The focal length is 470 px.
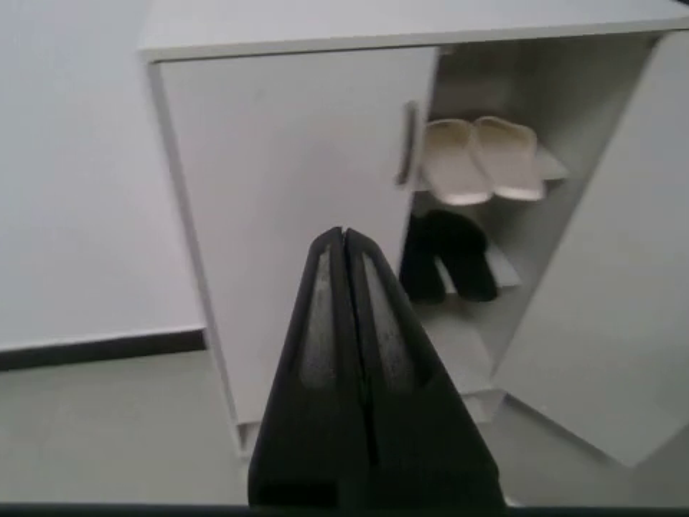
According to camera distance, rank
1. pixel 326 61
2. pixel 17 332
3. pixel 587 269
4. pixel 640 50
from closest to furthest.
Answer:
pixel 326 61, pixel 640 50, pixel 587 269, pixel 17 332

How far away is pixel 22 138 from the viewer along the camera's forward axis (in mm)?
624

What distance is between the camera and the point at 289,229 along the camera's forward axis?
49.2cm

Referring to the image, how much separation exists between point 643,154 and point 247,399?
1.956 ft

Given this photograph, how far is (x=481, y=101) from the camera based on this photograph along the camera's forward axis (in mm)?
738

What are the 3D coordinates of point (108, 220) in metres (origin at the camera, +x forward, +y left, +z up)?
(0.743, 0.389, 0.063)

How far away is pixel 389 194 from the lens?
49.4 cm

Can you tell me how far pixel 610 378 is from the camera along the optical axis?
68.6 cm

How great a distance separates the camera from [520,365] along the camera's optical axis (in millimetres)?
771

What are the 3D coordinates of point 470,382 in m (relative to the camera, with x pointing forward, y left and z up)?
(0.839, -0.217, -0.217)

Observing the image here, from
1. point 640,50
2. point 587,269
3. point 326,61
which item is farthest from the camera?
point 587,269

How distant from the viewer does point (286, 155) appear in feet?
1.41

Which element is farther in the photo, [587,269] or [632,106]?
[587,269]

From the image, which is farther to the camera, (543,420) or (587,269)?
(543,420)

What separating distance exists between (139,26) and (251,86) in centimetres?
29.1

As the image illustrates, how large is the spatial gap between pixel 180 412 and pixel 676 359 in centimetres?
80.9

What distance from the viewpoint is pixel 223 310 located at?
55.5 cm

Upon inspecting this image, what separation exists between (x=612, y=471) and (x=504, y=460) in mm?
197

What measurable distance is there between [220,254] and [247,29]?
22.4cm

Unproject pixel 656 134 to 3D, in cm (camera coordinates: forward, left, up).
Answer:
(49.5, -31.0, 12.4)

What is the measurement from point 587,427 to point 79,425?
2.954 feet

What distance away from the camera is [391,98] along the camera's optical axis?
41.8cm

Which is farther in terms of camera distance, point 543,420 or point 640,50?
point 543,420
